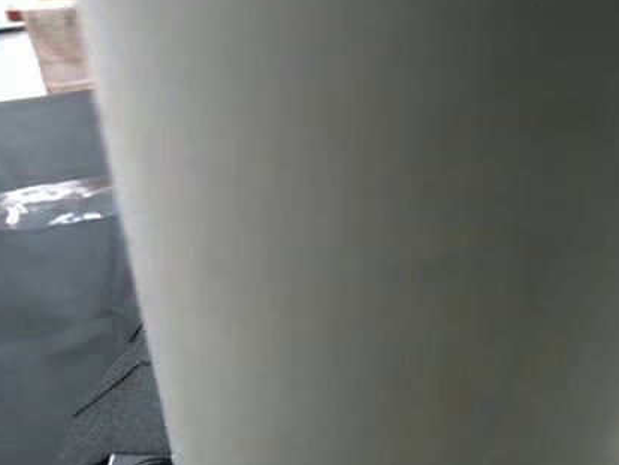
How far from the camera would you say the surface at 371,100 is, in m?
0.038

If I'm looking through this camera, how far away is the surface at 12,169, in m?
0.383

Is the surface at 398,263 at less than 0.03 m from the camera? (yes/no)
no

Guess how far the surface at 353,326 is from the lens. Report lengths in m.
0.047

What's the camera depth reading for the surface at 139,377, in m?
0.072

